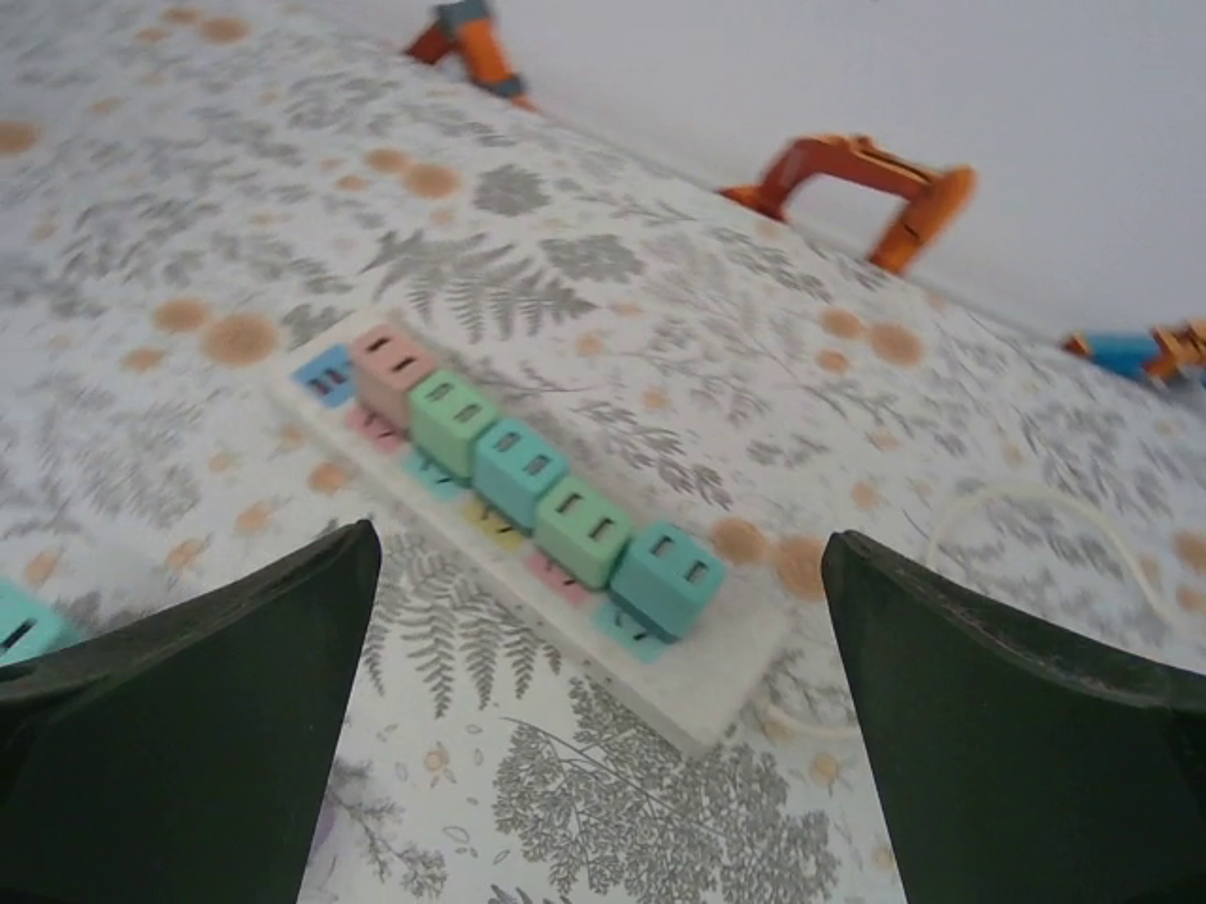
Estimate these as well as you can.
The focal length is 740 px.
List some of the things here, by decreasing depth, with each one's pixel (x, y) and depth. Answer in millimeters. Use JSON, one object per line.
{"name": "orange clamp", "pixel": [464, 27], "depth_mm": 635}
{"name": "orange clamp", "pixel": [933, 198], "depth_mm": 546}
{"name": "pink cube", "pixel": [387, 364], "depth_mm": 356}
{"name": "teal cube", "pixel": [449, 415], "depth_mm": 344}
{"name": "teal cube", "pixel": [515, 466], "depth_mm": 333}
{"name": "white wooden tray", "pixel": [692, 690], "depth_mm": 332}
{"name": "teal cube", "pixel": [577, 528], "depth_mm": 320}
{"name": "teal cube", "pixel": [666, 579], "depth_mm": 311}
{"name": "teal cube", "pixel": [29, 629], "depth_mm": 267}

